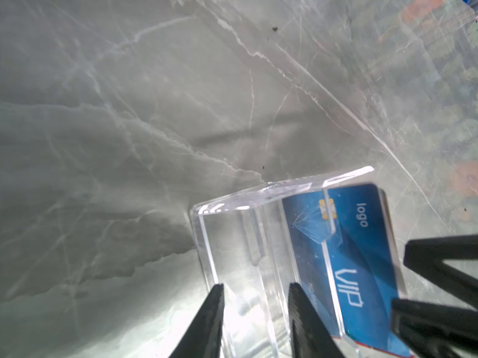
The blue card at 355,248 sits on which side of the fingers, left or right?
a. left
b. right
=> b. right
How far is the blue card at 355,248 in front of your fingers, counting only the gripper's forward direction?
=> 1.6 cm
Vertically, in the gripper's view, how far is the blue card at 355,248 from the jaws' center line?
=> Up by 1.2 cm
